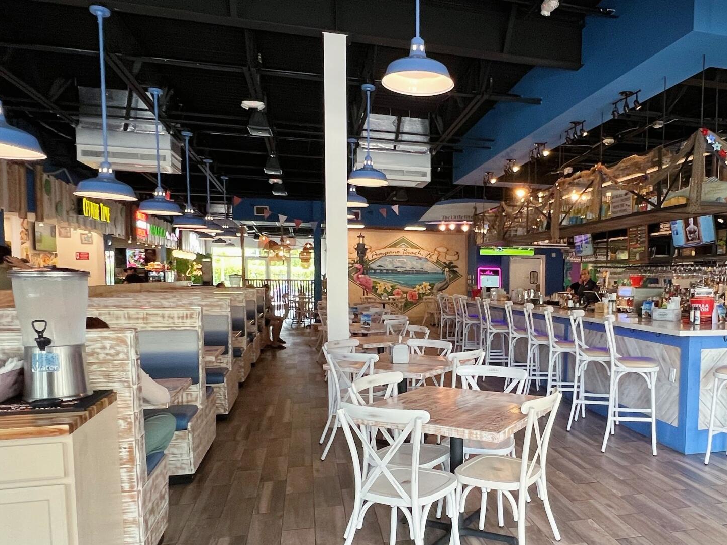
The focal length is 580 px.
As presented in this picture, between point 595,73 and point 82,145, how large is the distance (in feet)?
27.4

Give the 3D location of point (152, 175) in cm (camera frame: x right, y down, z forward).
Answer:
(-468, -216, 1599)

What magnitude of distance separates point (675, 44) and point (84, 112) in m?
9.09

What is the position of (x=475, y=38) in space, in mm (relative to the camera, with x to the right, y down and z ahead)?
(1293, -2463, 6334)

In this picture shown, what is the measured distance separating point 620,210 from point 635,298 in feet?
5.47

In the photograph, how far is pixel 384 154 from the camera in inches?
453

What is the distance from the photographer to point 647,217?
7.28m

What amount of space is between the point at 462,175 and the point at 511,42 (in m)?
6.55

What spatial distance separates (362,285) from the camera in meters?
18.8

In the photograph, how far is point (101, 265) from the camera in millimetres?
15566

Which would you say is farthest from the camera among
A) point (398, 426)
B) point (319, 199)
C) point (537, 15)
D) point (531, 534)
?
point (319, 199)

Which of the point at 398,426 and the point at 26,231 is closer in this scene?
the point at 398,426

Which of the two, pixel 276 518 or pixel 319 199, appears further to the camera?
pixel 319 199

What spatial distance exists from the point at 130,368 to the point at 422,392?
158cm

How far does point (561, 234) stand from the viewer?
10.1 metres

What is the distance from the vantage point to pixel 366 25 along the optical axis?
20.9ft

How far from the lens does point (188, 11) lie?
612 centimetres

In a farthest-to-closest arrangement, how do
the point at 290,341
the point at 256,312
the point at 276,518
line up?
1. the point at 290,341
2. the point at 256,312
3. the point at 276,518

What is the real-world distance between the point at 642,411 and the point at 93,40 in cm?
745

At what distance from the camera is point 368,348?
230 inches

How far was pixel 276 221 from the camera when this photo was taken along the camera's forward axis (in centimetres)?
1887

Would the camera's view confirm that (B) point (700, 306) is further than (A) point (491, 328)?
No

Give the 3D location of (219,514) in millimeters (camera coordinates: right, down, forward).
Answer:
(-886, 1638, 4048)
